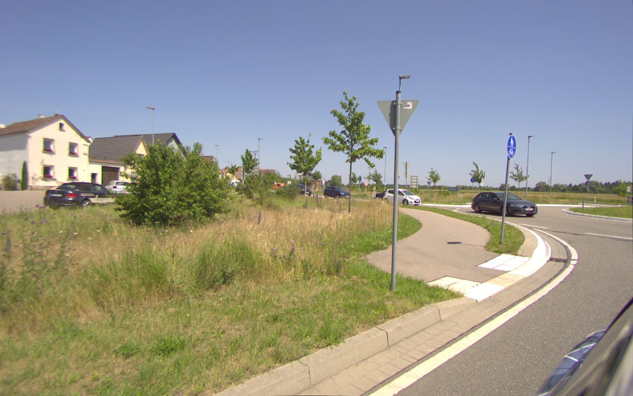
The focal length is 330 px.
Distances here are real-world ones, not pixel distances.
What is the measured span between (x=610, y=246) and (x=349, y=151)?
10338 millimetres

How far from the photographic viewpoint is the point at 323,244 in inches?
311

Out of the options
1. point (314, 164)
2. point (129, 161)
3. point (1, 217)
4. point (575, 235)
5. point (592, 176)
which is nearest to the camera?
point (1, 217)

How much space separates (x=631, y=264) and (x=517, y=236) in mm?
2737

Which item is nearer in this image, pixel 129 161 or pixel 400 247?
pixel 400 247

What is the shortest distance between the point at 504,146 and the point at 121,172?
10364mm

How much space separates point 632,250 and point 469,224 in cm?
601

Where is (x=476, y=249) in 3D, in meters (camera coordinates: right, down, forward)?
(4.20, 1.35, 8.34)

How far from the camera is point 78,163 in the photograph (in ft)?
126

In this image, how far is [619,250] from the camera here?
27.1 ft

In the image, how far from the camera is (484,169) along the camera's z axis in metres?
66.3

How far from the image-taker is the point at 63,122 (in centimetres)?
3641

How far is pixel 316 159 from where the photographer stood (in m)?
29.3

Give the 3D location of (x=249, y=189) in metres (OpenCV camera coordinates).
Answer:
(-4.45, -0.29, 23.14)

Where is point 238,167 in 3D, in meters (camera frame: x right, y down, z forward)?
(-13.98, -4.96, 62.16)

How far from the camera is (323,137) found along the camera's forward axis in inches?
630

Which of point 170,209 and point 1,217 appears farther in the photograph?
point 170,209

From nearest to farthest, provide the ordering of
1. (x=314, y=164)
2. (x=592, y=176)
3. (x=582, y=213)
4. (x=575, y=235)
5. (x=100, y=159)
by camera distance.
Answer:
(x=575, y=235) < (x=582, y=213) < (x=314, y=164) < (x=592, y=176) < (x=100, y=159)

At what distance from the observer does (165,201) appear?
8808mm

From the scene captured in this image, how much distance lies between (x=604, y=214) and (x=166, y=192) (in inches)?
899

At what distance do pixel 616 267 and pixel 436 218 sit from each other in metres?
10.5

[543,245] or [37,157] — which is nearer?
[543,245]

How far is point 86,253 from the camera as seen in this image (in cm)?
458
